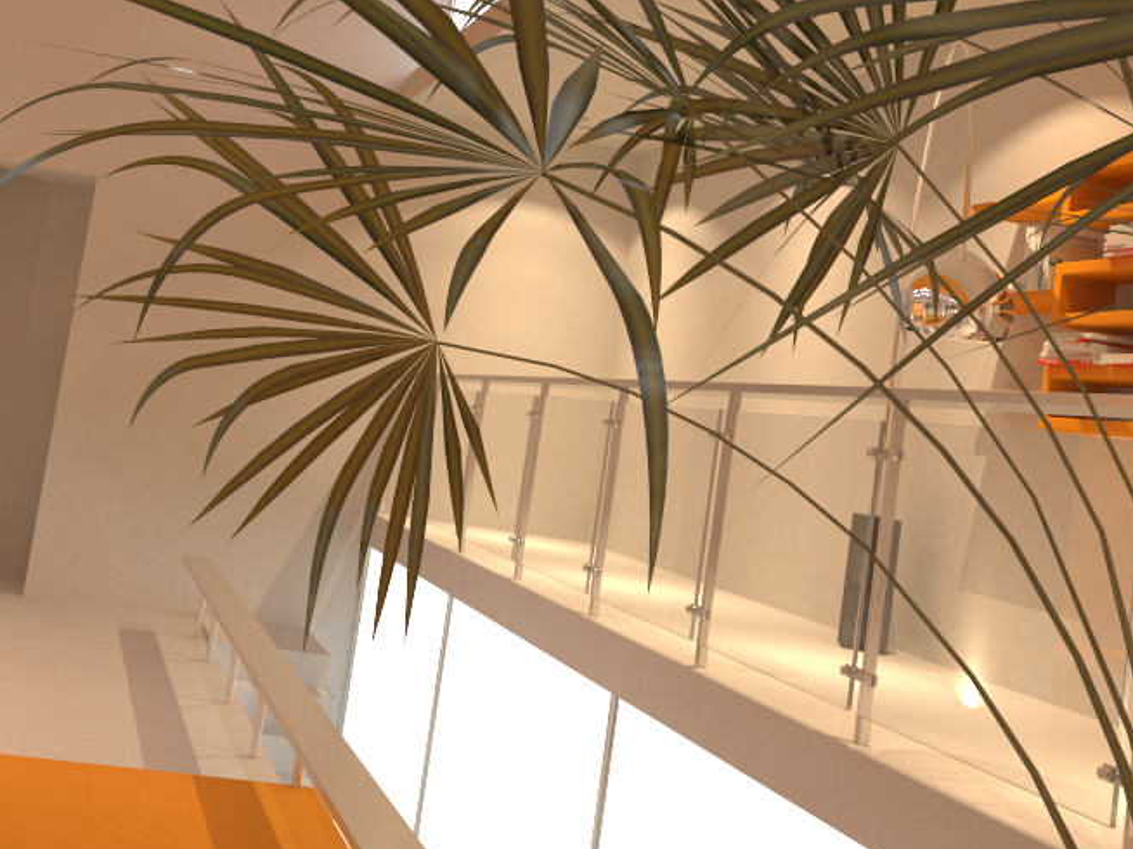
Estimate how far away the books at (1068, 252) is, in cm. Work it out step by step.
Edges: (1030, 241), (1103, 241)
Physical size ~ 25.7 cm
Size in pixels = 1103 - 1030 = 73 px
Focal length ~ 1540 px
Distance from the camera = focal length * physical size / size in pixels = 1540 * 25.7 / 73 = 542.2 cm
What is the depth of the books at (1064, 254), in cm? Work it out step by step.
Edges: (1026, 255), (1099, 255)
Physical size ~ 26.1 cm
Size in pixels = 1099 - 1026 = 73 px
Distance from the camera = focal length * physical size / size in pixels = 1540 * 26.1 / 73 = 550.6 cm
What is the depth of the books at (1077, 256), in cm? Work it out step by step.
Edges: (1046, 281), (1100, 245)
Physical size ~ 22.6 cm
Size in pixels = sqrt((1100 - 1046)**2 + (281 - 245)**2) = 65 px
Distance from the camera = focal length * physical size / size in pixels = 1540 * 22.6 / 65 = 535.4 cm
